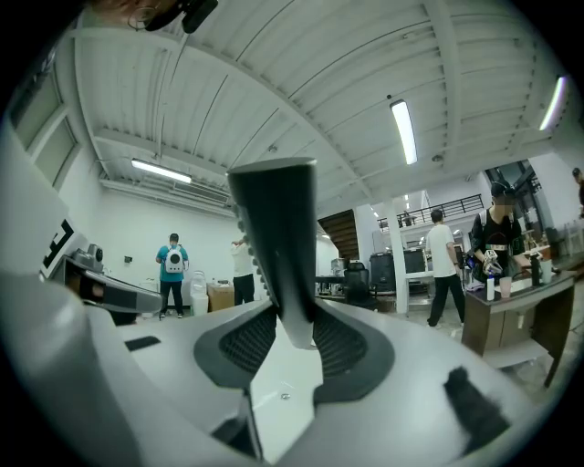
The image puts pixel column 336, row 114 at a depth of 1.45 metres.
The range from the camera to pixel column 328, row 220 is 4.78 metres.
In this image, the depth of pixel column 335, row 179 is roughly 2.91 metres.
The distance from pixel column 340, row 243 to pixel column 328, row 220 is 1.09 metres.
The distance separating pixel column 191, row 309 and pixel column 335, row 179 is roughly 4.28 metres.
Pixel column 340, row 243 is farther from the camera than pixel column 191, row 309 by 2.80 metres.
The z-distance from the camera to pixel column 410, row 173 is 2.44 metres.
